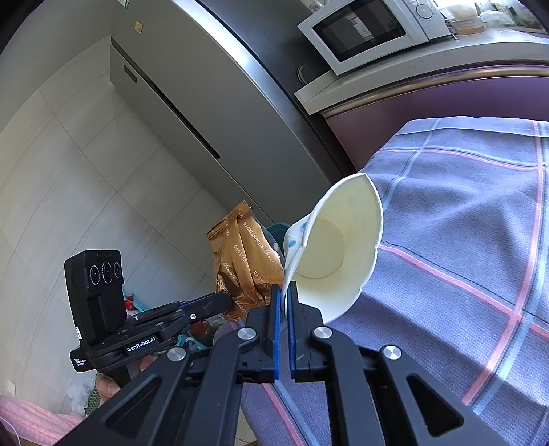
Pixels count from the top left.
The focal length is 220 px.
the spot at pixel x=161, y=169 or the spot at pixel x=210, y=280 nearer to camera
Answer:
spot at pixel x=161, y=169
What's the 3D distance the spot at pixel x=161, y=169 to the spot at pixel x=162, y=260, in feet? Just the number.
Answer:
1.9
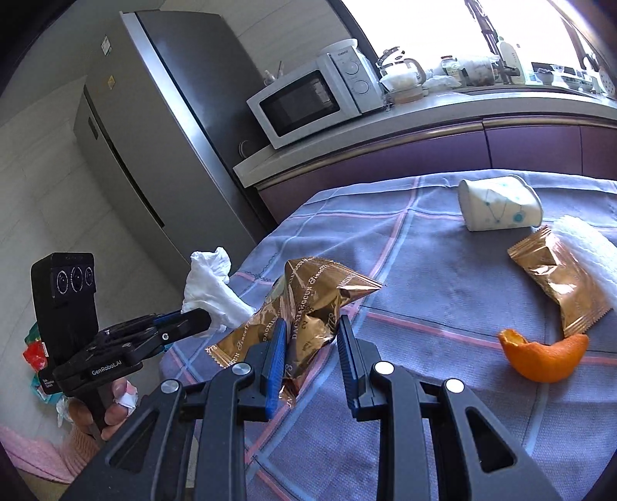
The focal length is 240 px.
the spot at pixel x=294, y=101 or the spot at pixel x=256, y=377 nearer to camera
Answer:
spot at pixel x=256, y=377
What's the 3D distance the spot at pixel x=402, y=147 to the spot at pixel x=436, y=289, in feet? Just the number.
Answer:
1.6
